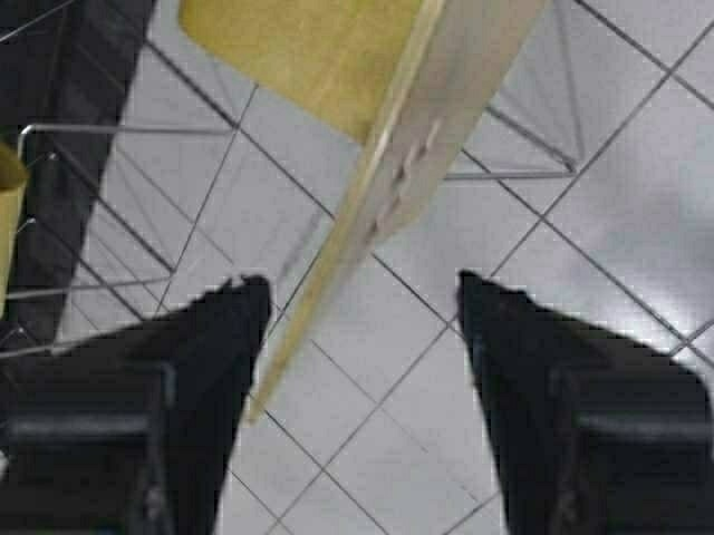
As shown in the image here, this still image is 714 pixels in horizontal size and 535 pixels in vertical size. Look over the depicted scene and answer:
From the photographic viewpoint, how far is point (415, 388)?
1375 mm

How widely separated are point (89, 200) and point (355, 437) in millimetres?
808

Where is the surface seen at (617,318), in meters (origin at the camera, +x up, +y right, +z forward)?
(-0.101, 0.334, 1.069)

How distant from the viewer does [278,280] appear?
1.441 meters

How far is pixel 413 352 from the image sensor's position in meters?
1.340

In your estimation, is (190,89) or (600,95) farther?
(190,89)

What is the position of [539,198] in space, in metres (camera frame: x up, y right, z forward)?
(0.074, 0.215, 1.051)

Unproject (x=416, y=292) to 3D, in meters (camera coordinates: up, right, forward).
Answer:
(-0.075, 0.045, 1.274)

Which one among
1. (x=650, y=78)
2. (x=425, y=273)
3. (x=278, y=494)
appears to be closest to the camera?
(x=650, y=78)

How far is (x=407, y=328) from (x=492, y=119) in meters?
0.449

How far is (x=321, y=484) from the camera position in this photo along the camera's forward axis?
5.358 feet

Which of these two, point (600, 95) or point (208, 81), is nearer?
point (600, 95)

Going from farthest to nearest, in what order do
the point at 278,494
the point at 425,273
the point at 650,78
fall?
1. the point at 278,494
2. the point at 425,273
3. the point at 650,78

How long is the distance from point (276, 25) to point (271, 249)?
0.781 metres

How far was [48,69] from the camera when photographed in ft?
4.990

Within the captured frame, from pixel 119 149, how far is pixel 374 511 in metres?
0.952

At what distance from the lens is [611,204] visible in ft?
3.247

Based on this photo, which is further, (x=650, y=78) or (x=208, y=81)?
(x=208, y=81)

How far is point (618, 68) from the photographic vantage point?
0.908 meters

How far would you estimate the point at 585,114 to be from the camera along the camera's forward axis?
37.53 inches

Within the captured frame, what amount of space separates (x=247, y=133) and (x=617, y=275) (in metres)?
0.704

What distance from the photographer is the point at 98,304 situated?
70.05 inches

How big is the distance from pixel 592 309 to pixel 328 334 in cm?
56.2
